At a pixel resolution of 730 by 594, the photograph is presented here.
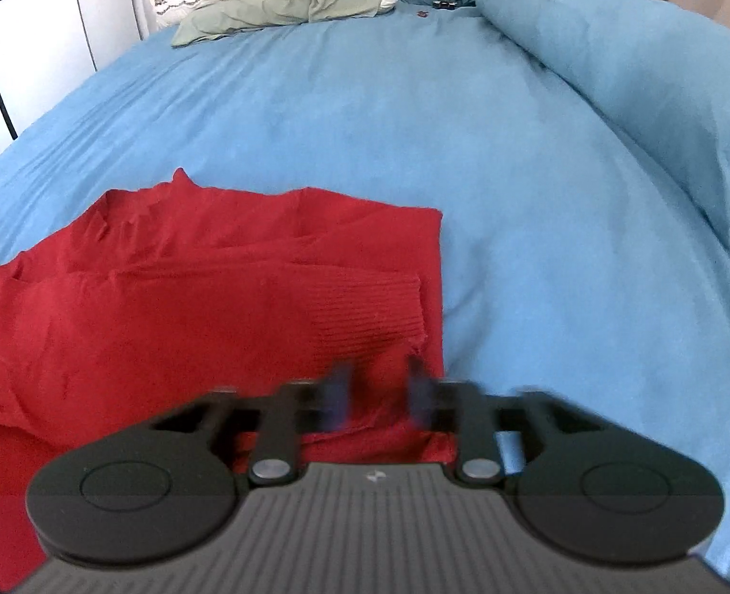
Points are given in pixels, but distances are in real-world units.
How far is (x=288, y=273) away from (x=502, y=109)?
1.111 ft

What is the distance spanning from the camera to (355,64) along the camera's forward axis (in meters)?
0.471

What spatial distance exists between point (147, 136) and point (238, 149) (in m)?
0.180

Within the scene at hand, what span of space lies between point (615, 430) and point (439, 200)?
0.701ft

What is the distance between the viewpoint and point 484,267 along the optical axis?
0.206 m

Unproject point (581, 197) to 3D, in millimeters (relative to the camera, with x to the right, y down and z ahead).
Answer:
(179, -82, 244)

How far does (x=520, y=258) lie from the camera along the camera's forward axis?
0.208m

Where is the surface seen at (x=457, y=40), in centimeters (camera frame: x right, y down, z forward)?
(17.9, -50.8, 54.9)

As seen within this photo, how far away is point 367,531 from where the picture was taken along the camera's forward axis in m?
0.044

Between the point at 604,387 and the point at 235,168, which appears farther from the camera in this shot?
the point at 235,168

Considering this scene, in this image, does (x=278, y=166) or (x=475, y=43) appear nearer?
(x=278, y=166)

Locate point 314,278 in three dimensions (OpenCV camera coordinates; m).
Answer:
(-0.023, -0.009, 0.161)

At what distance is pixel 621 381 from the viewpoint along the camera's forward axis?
151mm

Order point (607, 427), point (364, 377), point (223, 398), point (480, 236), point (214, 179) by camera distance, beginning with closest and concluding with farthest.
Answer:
point (607, 427) → point (223, 398) → point (364, 377) → point (480, 236) → point (214, 179)

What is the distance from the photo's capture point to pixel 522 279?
0.651ft

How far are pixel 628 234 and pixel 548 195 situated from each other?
0.241 ft

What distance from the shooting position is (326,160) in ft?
0.946

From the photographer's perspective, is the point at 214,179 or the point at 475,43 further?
the point at 475,43

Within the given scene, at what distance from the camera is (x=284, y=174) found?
0.913ft

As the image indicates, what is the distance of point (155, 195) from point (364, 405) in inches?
10.44

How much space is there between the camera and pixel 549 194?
9.72 inches

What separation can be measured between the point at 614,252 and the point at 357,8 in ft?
2.825

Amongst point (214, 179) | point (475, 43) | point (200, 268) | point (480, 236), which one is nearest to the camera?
point (200, 268)
